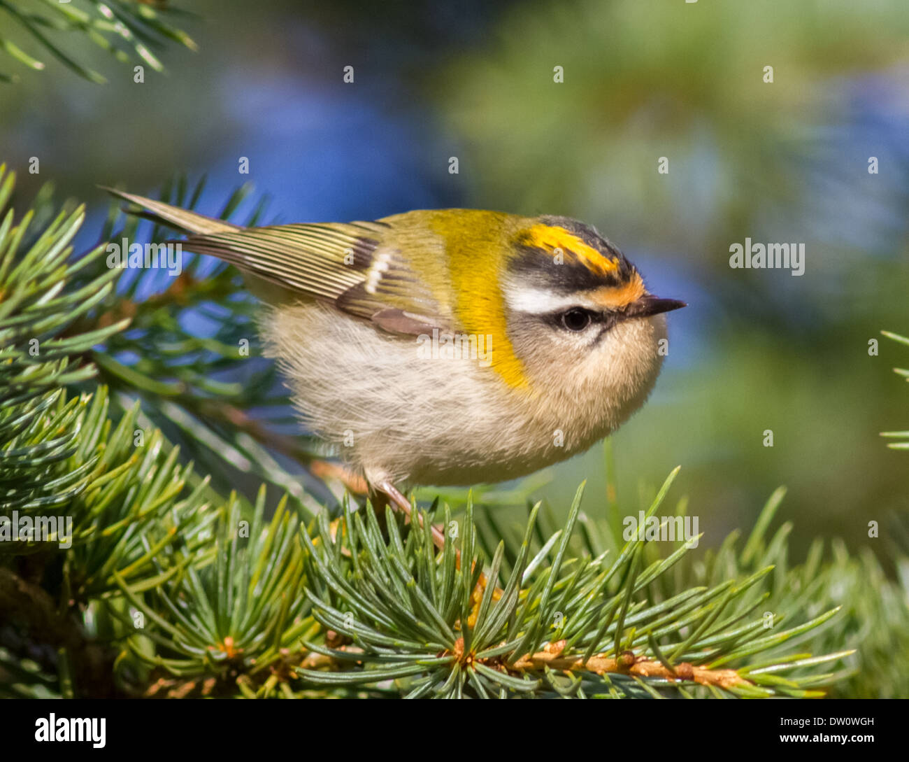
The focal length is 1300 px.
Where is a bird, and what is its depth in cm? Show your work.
Pixel: (446, 339)
Edge pixels: (105, 188), (655, 379)
Apparent size = sqrt((655 - 105)**2 + (379 - 188)**2) = 582 px
Physical size ~ 8.2 cm
Depth = focal length * physical size / apparent size = 1300 * 8.2 / 582 = 18.3 cm
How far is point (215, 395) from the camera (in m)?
0.18
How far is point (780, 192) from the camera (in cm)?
22.1
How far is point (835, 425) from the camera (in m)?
0.22
